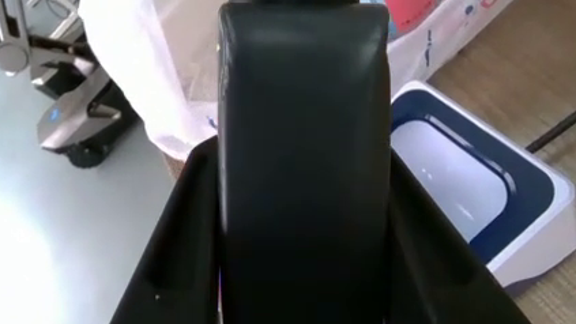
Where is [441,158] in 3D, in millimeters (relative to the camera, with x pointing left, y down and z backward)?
(-71, -1, -214)

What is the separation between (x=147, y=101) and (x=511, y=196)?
21.9 centimetres

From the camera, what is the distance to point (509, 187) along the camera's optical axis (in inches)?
7.48

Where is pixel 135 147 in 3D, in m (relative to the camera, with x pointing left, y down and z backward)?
(0.528, -0.049, -1.499)

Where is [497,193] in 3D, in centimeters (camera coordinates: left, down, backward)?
(-8.7, 1.4, -19.3)

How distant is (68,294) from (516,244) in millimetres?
1478

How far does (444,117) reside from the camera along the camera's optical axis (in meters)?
0.22

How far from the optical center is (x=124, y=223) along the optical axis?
1.36 m

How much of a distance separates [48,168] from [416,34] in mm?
1876

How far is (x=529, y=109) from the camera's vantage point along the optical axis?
0.899 ft

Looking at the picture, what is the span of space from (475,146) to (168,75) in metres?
0.18

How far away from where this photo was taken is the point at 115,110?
147.5 cm

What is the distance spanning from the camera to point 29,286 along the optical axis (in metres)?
1.50

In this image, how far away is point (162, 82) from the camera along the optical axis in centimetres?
27.9

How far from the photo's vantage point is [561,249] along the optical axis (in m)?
0.21

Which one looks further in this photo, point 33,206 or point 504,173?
point 33,206

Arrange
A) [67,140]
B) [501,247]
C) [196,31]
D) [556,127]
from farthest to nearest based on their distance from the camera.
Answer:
[67,140] → [196,31] → [556,127] → [501,247]

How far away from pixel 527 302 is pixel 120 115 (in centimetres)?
146.7

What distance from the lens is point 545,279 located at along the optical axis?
0.750ft

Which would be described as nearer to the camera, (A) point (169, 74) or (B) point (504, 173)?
(B) point (504, 173)

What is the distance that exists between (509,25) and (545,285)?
172 millimetres

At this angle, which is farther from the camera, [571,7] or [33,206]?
[33,206]

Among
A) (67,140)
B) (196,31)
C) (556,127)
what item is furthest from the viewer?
(67,140)
